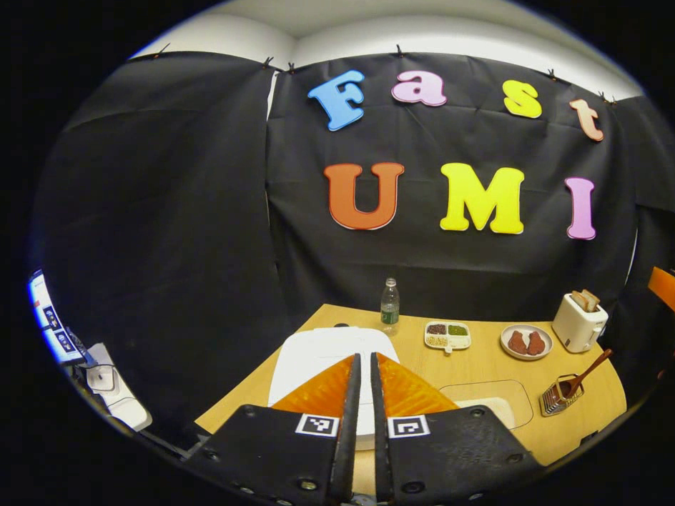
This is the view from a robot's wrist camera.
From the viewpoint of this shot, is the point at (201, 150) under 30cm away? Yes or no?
No.
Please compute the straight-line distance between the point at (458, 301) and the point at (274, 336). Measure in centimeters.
86.4cm or so.
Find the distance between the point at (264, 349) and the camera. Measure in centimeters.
The depth is 97.1cm.
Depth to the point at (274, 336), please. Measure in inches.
Somewhere near 40.1in.
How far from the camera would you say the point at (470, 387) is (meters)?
0.376m from the camera.
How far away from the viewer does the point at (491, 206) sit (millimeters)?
It's roughly 693mm from the lens.
